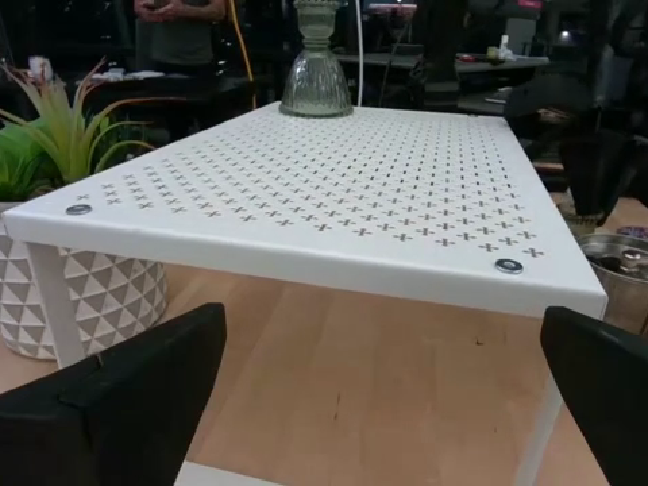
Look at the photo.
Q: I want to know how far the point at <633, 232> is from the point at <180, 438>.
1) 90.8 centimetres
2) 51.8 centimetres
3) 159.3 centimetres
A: 2
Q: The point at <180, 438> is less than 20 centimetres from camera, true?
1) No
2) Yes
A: 2
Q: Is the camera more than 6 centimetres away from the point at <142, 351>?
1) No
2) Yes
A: 2
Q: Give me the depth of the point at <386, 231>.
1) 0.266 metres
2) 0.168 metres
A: 2
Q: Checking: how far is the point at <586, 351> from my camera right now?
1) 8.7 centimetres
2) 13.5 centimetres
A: 1
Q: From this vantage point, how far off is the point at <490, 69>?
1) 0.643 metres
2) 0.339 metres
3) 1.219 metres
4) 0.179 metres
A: 3
